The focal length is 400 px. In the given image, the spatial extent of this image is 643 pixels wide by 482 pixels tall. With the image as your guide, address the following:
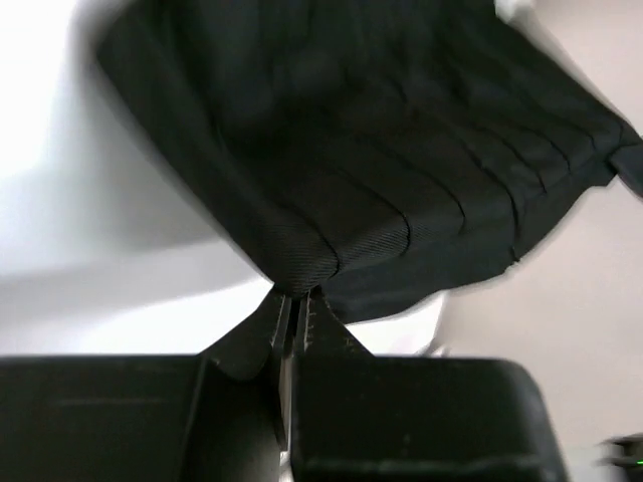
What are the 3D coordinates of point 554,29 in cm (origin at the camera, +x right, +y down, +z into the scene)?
(42.4, -38.0, 68.9)

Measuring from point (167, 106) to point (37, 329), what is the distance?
142 mm

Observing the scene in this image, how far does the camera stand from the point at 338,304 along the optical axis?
0.613 feet

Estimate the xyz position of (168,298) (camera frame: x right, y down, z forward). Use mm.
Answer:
(-102, 38, 276)

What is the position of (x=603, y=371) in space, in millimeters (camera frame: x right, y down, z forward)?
(511, 223, 688)

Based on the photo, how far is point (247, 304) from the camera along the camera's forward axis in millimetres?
343

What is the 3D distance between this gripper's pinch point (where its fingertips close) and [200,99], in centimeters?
11.4

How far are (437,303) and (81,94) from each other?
0.712 meters

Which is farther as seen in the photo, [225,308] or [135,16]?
[225,308]

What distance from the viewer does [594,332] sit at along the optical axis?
69.1 cm

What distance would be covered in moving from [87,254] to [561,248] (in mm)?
756

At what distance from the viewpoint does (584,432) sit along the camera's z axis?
714 millimetres

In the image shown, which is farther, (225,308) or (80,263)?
(225,308)

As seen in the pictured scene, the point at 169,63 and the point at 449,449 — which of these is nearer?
the point at 449,449

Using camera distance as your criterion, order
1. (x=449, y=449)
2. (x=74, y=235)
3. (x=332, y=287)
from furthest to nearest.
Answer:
(x=74, y=235), (x=332, y=287), (x=449, y=449)

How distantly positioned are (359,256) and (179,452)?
12.2 cm

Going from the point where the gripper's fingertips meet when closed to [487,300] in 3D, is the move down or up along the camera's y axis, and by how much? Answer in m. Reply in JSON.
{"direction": "down", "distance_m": 0.097}

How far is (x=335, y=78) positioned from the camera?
26.8 cm

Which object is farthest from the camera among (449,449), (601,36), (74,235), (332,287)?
(601,36)

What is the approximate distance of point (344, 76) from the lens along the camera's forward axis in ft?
0.898

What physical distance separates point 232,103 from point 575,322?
29.36 inches

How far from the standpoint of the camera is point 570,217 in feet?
2.286

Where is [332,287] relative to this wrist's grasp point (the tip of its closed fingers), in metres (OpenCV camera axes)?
(0.013, 0.002, 0.023)

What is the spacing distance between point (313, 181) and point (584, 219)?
69.0cm

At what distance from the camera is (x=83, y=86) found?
7.88 inches

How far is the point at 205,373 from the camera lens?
3.9 centimetres

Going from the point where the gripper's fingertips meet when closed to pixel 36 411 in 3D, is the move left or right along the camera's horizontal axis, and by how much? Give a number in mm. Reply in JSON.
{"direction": "left", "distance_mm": 17}
